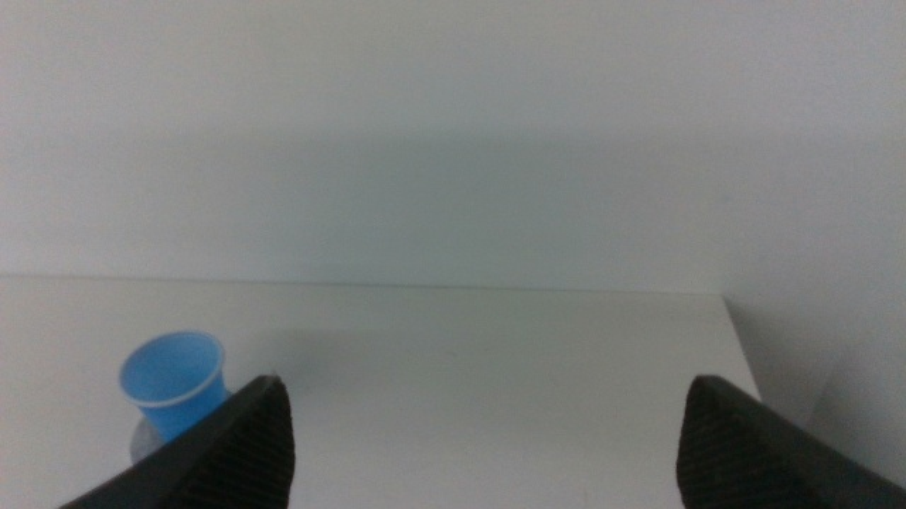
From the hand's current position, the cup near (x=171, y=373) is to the left.
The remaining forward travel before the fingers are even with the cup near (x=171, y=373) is 31.8 cm.
